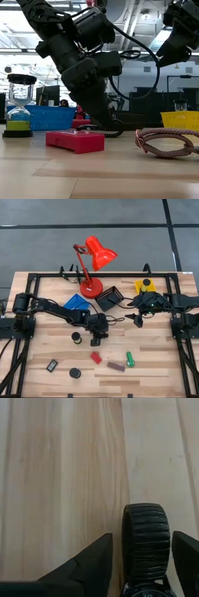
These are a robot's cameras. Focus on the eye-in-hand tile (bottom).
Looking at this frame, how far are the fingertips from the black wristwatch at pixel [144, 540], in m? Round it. 0.01
